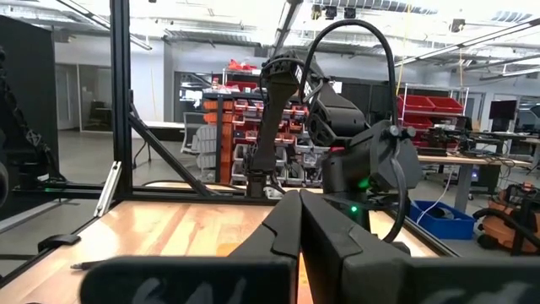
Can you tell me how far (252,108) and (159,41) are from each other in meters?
3.161

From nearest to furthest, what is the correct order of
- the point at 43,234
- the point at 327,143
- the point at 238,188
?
the point at 327,143
the point at 238,188
the point at 43,234

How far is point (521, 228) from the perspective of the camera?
6.739 feet

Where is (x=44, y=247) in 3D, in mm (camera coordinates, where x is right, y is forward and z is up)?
(-406, 482, -170)

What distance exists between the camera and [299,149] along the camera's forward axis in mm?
2246

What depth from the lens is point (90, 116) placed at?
188.00 inches

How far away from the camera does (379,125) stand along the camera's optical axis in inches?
12.37

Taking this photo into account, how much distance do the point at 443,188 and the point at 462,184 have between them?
98.0cm

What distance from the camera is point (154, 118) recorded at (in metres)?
4.778

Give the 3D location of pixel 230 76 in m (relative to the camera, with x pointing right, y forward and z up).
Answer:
(-0.556, 3.740, 1.048)

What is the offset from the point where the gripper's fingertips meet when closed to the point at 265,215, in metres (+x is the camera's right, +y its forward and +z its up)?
(-0.025, 0.577, -0.140)

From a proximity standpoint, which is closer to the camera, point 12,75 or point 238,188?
point 238,188

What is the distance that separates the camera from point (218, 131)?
2582 mm

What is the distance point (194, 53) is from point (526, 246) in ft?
16.380

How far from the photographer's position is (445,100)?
3647 millimetres

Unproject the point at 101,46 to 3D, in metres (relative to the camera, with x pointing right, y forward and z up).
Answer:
(-2.936, 4.670, 1.832)

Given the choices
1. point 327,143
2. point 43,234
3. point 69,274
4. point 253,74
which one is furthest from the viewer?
point 253,74

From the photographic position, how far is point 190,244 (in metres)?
0.525

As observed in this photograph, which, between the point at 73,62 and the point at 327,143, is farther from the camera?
the point at 73,62

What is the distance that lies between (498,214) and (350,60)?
3.370m

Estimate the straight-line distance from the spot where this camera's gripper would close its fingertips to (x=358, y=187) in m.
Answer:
0.251

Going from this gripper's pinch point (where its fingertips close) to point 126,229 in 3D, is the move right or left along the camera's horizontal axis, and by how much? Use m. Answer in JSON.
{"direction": "left", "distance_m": 0.313}

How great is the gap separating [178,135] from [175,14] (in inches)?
77.56

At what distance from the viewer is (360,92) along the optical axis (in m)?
4.041

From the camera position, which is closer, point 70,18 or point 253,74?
point 253,74

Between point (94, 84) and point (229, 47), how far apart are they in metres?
2.462

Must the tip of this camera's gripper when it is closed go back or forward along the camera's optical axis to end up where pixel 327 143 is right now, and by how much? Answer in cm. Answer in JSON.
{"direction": "forward", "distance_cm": 25.2}
